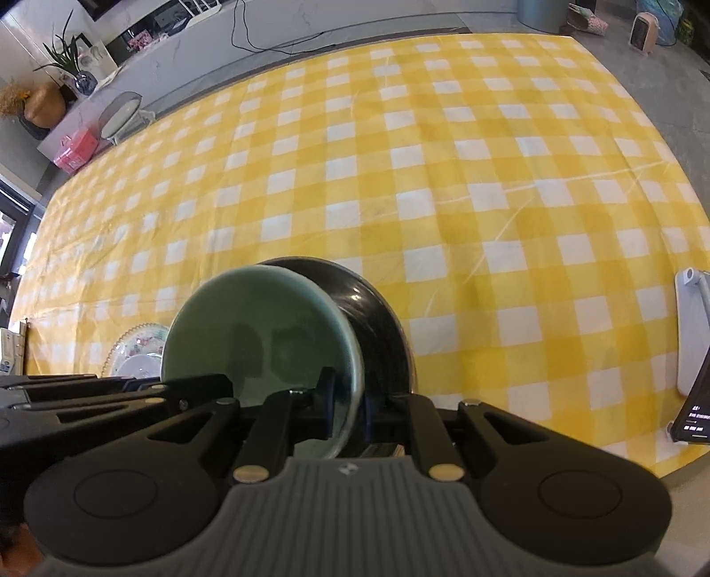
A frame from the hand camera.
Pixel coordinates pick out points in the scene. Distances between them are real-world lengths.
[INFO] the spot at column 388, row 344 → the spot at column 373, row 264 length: 14 centimeters
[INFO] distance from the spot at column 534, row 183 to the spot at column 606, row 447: 22 centimeters
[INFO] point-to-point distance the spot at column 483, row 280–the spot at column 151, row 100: 205 centimeters
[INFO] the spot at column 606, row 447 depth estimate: 17 centimeters
